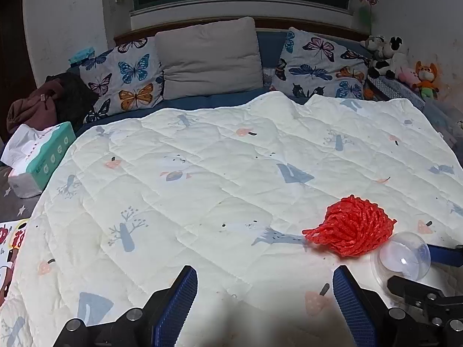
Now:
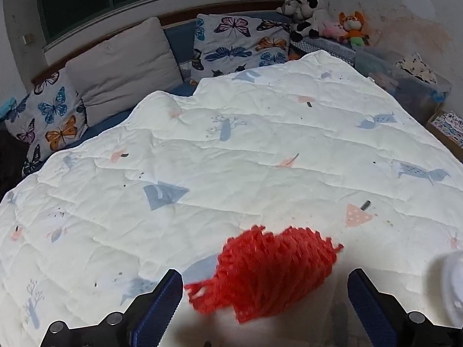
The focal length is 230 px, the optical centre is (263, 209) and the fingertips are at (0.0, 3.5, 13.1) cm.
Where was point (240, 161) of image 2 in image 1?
[352, 170]
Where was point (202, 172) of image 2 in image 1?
[324, 168]
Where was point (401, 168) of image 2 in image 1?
[453, 207]
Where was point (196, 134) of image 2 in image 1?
[316, 138]
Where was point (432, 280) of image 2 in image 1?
out of view
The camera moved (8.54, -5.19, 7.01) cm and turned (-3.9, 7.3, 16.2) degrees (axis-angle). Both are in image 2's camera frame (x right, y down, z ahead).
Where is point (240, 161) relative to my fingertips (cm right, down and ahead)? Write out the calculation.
Same point in image 1: (352, 170)
Lens distortion: too large to triangulate
Depth by eye ≈ 23.5 cm
Right of the camera ≈ -2.4 cm
Down from the camera ≈ -5.1 cm
Offset = (right, down, depth) - fingertips = (-2.4, -5.1, 23.5) - (0.0, 3.5, 13.1) = (-2.4, -8.6, 10.4) cm
Is that point where the fingertips would close? no
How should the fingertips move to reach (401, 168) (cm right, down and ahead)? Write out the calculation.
Same point in image 1: (453, 207)
Lens distortion: too large to triangulate
Depth by eye ≈ 22.9 cm
Right of the camera ≈ 16.1 cm
Down from the camera ≈ -4.8 cm
Offset = (right, down, depth) - fingertips = (16.1, -4.8, 22.9) - (0.0, 3.5, 13.1) = (16.1, -8.3, 9.8) cm
Is that point where the fingertips would close? no
